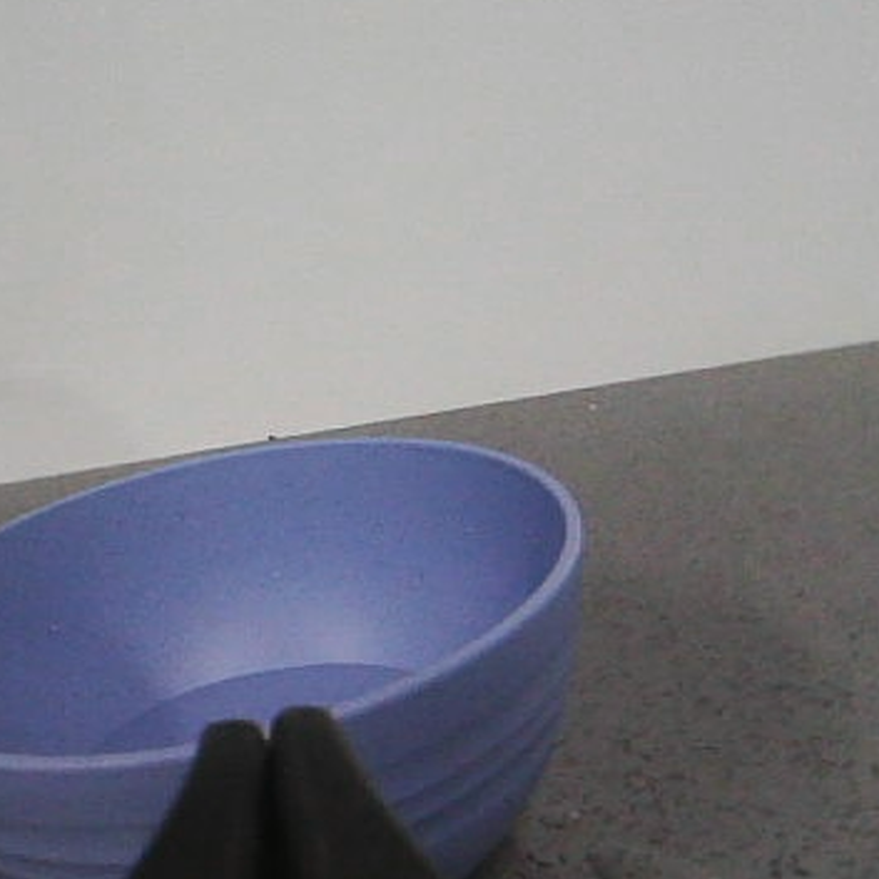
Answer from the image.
Please say whether the light blue bowl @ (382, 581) lies to the right of the robot's hand.
Yes.
Tool tip moves 5 inches along its heading. Still short of the light blue bowl afterwards?
Yes.
